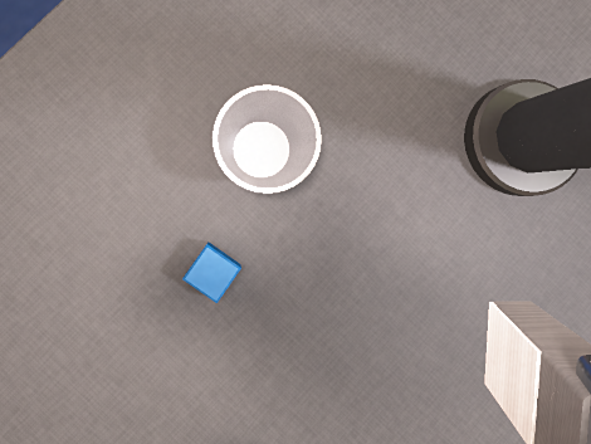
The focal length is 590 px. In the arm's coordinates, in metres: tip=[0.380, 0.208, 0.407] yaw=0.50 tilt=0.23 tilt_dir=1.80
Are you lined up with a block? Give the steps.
Block: pixel (213, 272)
Going straight down, the gripper lands at: (227, 241)
Gap right in the image ≈ -0.009 m
Gap up in the image ≈ -0.019 m
Image right, in the arm's axes = (cos(yaw), sin(yaw)) = (cos(0.50), sin(0.50)) = (0.878, 0.479)
Image up, in the arm's axes = (-sin(yaw), cos(yaw)) = (-0.479, 0.878)
Move = gap right * image right + gap up * image up = -0.009 * (0.878, 0.479) + (-0.019) * (-0.479, 0.878) = (0.001, -0.021) m
Goal = tip + move = (0.380, 0.208) + (0.001, -0.021) = (0.381, 0.187) m
Distance to move = sqrt(0.001^2 + (-0.021)^2) = 0.021 m
Lined up (within 0.02 m)? 0.021 >= 0.02, so no
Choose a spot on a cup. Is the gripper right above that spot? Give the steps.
Cup: pixel (267, 138)
Going straight down, the gripper lands at: (227, 241)
Gap right in the image ≈ 0.030 m
Gap up in the image ≈ 0.078 m
Image right, in the arm's axes = (cos(yaw), sin(yaw)) = (cos(0.50), sin(0.50)) = (0.878, 0.479)
Image up, in the arm's axes = (-sin(yaw), cos(yaw)) = (-0.479, 0.878)
Move = gap right * image right + gap up * image up = 0.030 * (0.878, 0.479) + 0.078 * (-0.479, 0.878) = (-0.011, 0.083) m
Goal = tip + move = (0.380, 0.208) + (-0.011, 0.083) = (0.369, 0.291) m
Distance to move = sqrt((-0.011)^2 + 0.083^2) = 0.084 m
Lined up (within 0.02 m)? 0.084 >= 0.02, so no
